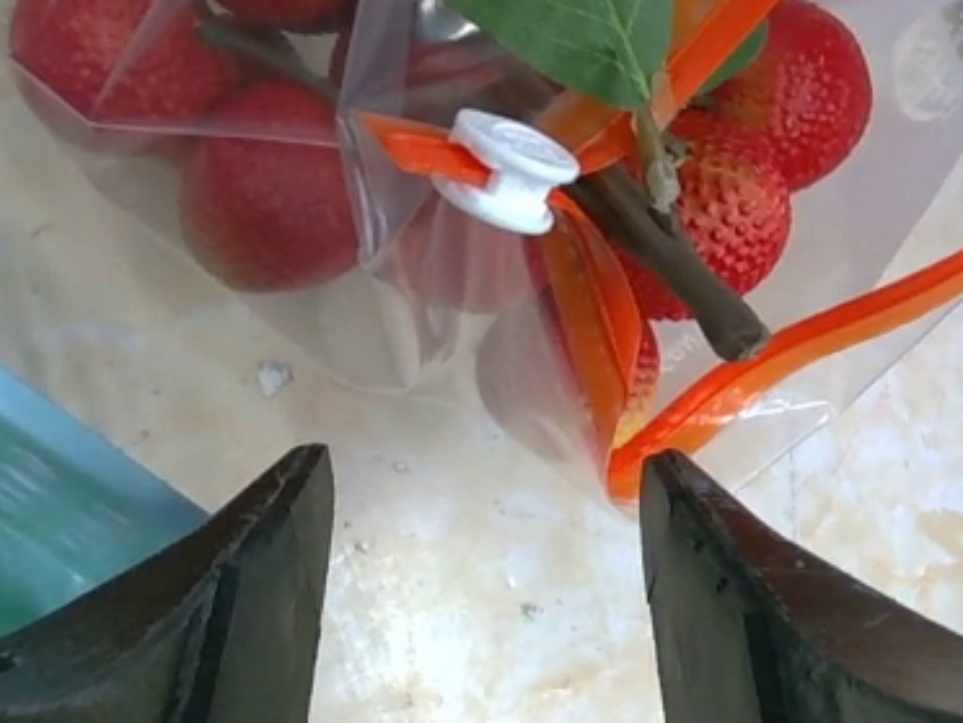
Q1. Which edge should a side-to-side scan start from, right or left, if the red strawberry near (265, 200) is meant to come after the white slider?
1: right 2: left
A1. 1

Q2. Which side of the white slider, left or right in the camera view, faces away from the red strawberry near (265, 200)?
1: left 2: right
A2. 2

